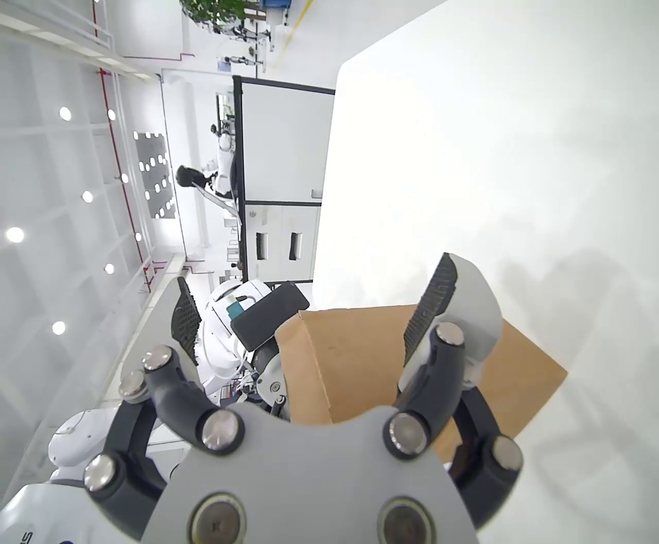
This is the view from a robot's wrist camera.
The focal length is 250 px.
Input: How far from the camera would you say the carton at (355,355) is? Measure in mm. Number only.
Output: 140
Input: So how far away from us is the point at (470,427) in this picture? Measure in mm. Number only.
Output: 75
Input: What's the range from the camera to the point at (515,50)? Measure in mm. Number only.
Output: 167
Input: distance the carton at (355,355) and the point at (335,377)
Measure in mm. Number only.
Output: 21
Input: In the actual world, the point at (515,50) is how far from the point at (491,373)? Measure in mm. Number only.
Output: 231
